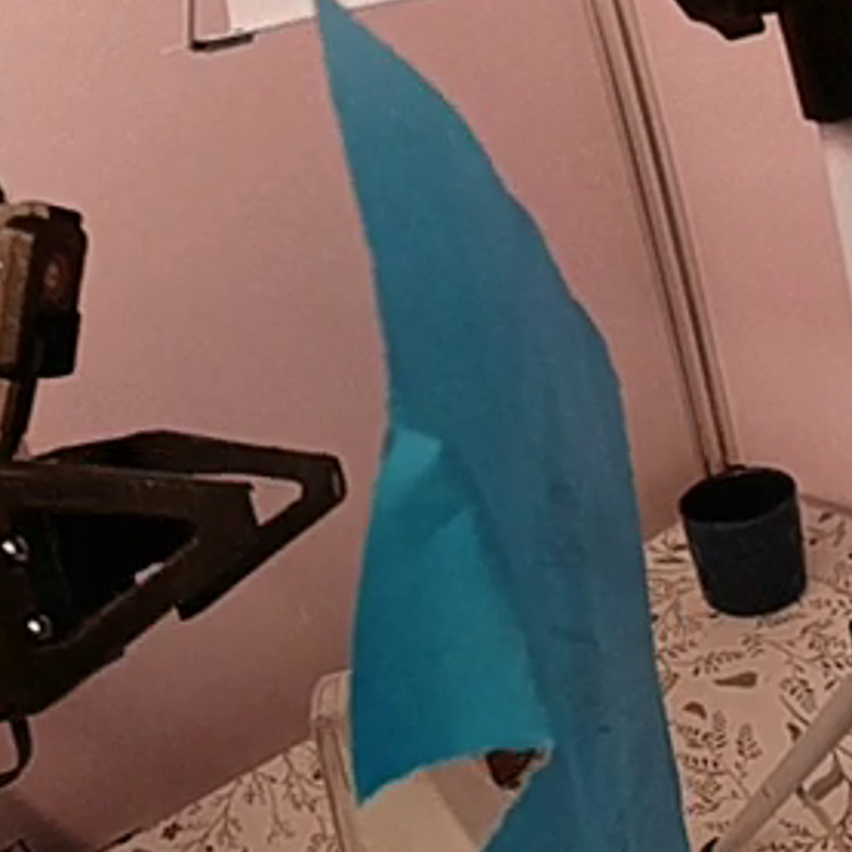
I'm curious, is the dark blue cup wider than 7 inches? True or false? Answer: False.
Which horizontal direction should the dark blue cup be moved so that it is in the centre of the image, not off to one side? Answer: Left.
